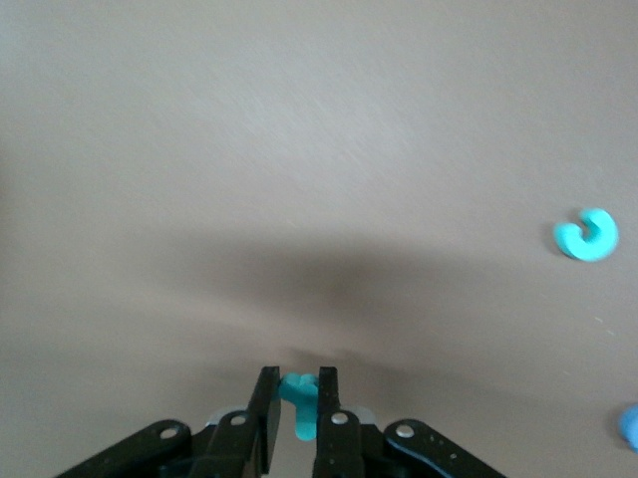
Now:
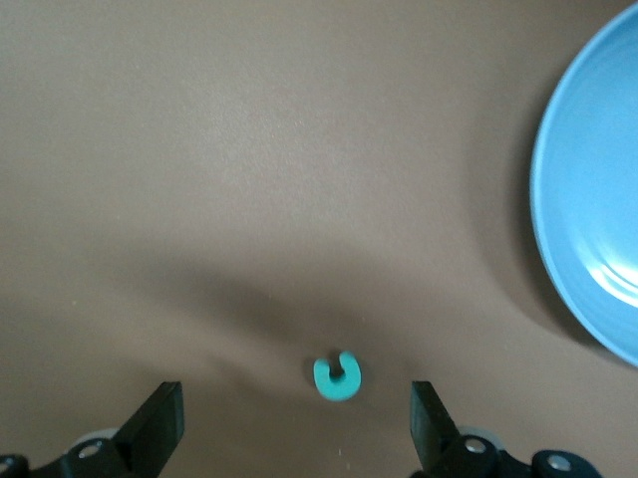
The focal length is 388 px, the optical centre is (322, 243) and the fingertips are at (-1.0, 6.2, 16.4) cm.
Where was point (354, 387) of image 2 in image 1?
[612, 242]
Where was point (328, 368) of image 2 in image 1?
[576, 228]
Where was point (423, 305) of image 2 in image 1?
out of view
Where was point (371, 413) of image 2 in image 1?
[631, 267]
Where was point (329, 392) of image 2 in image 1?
[585, 253]
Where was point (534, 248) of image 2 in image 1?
out of view
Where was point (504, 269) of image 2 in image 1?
out of view
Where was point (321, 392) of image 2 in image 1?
[576, 255]
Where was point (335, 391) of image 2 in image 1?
[592, 250]
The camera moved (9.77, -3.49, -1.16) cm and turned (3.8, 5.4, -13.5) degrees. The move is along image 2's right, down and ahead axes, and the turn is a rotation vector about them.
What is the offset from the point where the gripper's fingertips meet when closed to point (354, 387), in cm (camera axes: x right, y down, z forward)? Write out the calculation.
Same point in image 1: (612, 242)
Lens distortion: small
Without the rotation = (612, 242) rotated by (-3.8, -5.4, 13.5) degrees = (551, 327)
Shift in x = 551 − 354 = 197 px
Pixels from centre = 551 − 322 = 229 px
Depth = (focal length × move right − pixels from centre × move ahead) ÷ shift = (388 × 9.77 − 229 × (-1.16)) ÷ 197 = (3790.76 − (-265.64)) ÷ 197 = 4056.4 ÷ 197 = 20.6 cm
Right of the camera = (x − centre x) × depth ÷ focal length = (354 − 322) × 20.6 ÷ 388 = 1.7 cm
Down from the camera = (y − centre y) × depth ÷ focal length = (387 − 243) × 20.6 ÷ 388 = 7.6 cm
Offset = (right, down, depth) − fingertips = (1.7, 7.6, 20.6) − (-1.0, 6.2, 16.4) = (2.7, 1.4, 4.2) cm
If I closed now, would that point be between the fingertips? no
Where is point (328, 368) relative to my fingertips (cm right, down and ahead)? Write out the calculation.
Same point in image 1: (576, 228)
Lens distortion: small
Without the rotation = (576, 228) rotated by (-3.8, -5.4, 13.5) degrees = (522, 306)
Shift in x = 522 − 328 = 194 px
Pixels from centre = 522 − 322 = 200 px
Depth = (focal length × move right − pixels from centre × move ahead) ÷ shift = (388 × 9.77 − 200 × (-1.16)) ÷ 194 = (3790.76 − (-232)) ÷ 194 = 4022.76 ÷ 194 = 20.7 cm
Right of the camera = (x − centre x) × depth ÷ focal length = (328 − 322) × 20.7 ÷ 388 = 0.3 cm
Down from the camera = (y − centre y) × depth ÷ focal length = (368 − 243) × 20.7 ÷ 388 = 6.7 cm
Offset = (right, down, depth) − fingertips = (0.3, 6.7, 20.7) − (-1.0, 6.2, 16.4) = (1.3, 0.5, 4.3) cm
If I closed now, would that point be between the fingertips? no
